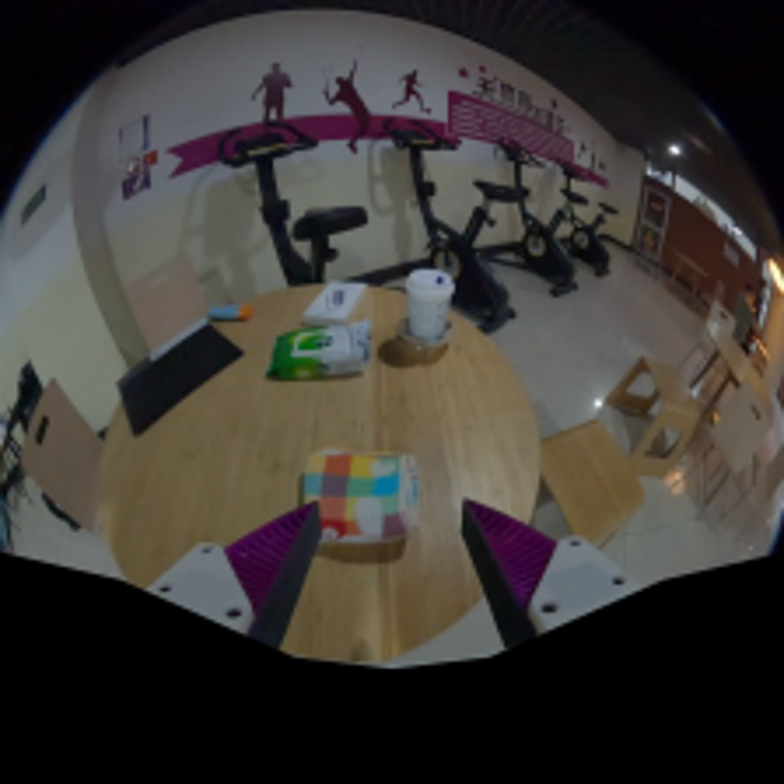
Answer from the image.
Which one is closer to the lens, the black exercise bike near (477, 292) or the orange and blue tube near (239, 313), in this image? the orange and blue tube
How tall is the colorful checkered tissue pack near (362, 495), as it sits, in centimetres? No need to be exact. 7 centimeters
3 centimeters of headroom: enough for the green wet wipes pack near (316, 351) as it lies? no
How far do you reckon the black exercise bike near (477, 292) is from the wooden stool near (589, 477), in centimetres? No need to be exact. 158 centimeters
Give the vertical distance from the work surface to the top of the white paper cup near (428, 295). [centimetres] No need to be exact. 16 centimeters
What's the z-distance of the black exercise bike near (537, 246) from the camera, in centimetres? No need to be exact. 270 centimeters
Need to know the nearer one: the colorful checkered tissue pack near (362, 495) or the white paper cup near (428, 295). the colorful checkered tissue pack
